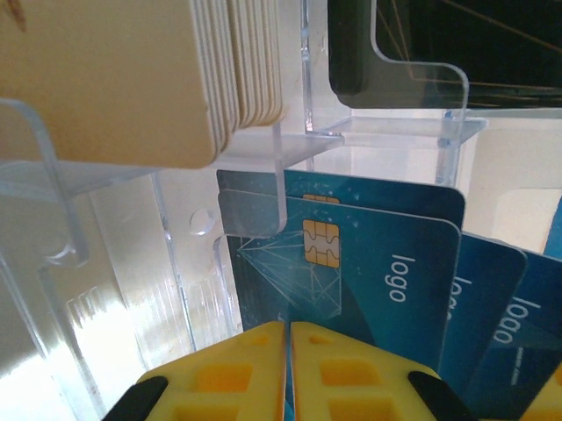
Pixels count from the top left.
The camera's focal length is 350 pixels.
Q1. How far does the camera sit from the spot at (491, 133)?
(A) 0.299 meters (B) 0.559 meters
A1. (B)

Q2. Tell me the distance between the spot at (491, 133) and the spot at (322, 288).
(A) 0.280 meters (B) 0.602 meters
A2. (B)

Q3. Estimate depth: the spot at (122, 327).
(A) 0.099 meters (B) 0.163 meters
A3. (A)

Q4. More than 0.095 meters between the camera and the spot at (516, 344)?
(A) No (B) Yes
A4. (A)

